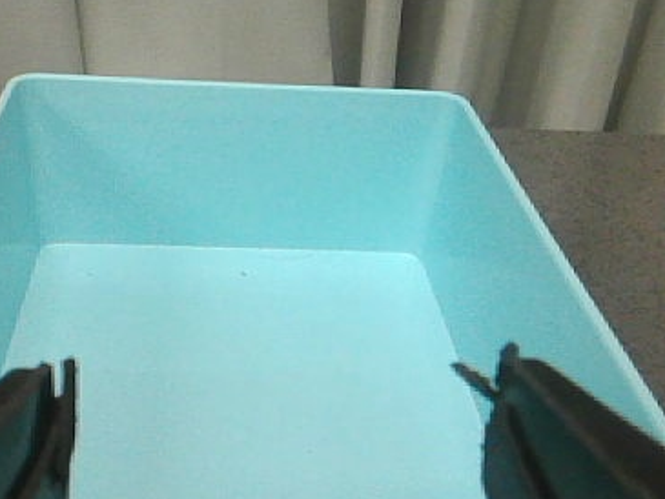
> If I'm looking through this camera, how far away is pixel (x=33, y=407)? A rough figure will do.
Depth: 100 mm.
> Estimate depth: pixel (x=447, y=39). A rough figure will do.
About 676 mm.
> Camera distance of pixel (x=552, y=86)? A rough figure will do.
711 mm.
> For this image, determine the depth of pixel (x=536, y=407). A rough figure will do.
Around 102 mm.
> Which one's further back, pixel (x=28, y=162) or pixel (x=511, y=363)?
Pixel (x=28, y=162) is the farther one.
